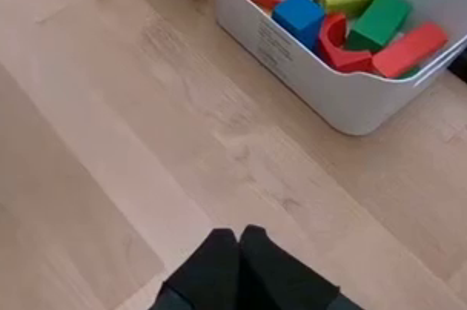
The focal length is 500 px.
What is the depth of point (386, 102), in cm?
35.1
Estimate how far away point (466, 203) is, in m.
0.37
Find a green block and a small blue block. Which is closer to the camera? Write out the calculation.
Green block: pixel (378, 25), depth: about 41.0 cm
Small blue block: pixel (300, 16), depth: about 37.1 cm
Depths: 37.1 < 41.0
Answer: small blue block
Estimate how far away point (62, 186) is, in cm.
36.8
